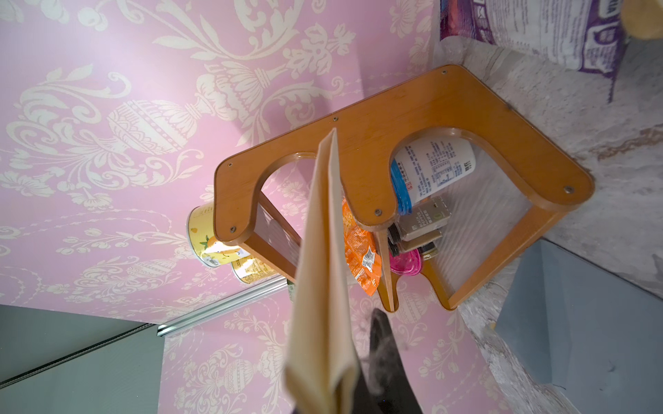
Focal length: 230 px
depth from camera for pixel (570, 39)
(in cm) Just the number.
13.7
Pixel (521, 95) or pixel (233, 143), which one's closer?
pixel (521, 95)
whats closer to the camera pixel (184, 208) or pixel (200, 113)
pixel (200, 113)
What is the distance between the camera and pixel (59, 247)? (in cm) Just the number.
42.6
